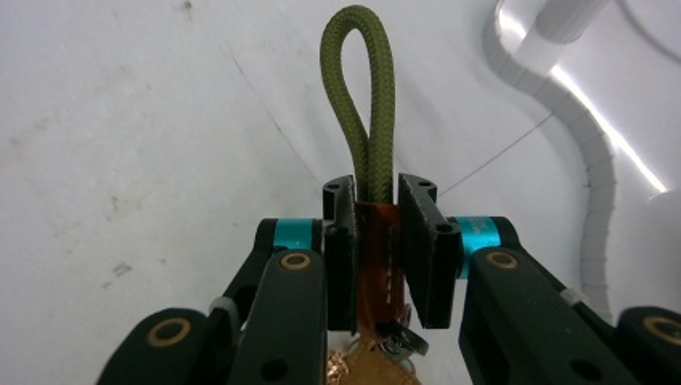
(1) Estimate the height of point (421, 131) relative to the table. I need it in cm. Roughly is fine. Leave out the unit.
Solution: 0
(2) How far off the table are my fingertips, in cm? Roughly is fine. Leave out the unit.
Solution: 5
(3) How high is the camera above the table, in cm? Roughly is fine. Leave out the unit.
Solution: 16
